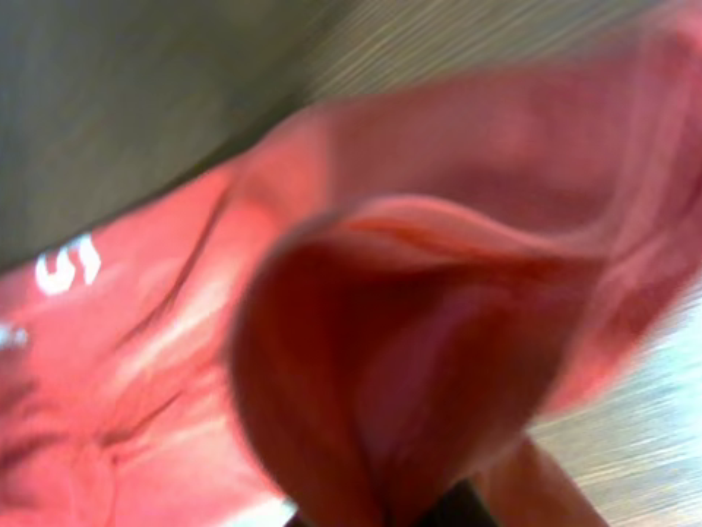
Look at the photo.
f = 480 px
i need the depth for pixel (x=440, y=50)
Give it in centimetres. 21.7 cm
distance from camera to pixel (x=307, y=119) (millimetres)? 248 mm
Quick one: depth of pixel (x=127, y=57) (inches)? 10.8 in
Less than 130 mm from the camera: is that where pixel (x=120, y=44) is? No
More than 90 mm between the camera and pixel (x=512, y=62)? Yes
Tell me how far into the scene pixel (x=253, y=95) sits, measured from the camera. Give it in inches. 10.0 in
